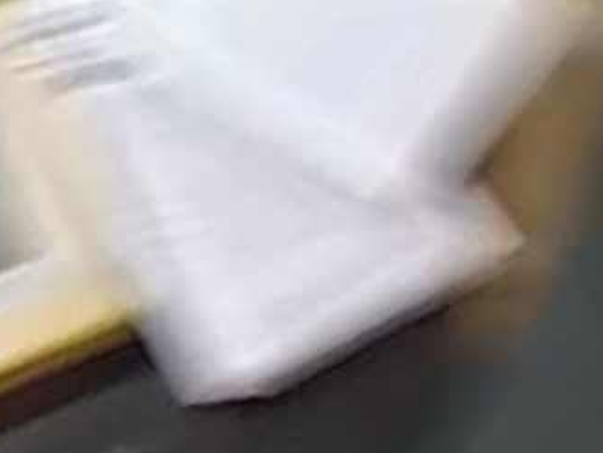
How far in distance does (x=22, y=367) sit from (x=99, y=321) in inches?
1.33

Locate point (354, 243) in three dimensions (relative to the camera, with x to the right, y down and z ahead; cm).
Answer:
(2.1, 0.6, 57.6)

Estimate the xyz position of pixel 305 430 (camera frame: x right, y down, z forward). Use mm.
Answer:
(1, 81, 585)

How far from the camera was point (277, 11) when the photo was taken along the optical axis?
61.9 cm

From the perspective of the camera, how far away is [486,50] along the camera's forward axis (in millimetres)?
606

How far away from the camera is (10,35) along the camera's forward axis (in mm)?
603

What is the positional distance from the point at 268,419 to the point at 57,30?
18.2 centimetres

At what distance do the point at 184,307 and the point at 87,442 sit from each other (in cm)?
6.7

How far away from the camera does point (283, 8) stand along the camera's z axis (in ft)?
2.034

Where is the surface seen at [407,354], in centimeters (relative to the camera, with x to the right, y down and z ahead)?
(4.3, 5.2, 59.6)

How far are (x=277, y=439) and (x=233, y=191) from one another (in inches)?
3.93

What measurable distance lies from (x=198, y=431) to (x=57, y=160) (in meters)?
0.120

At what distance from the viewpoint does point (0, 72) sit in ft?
1.897

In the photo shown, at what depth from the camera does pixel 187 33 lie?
613 mm

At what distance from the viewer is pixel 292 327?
0.571 metres

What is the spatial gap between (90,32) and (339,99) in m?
0.107

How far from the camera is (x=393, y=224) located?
1.893ft

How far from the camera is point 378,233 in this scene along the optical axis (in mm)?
576
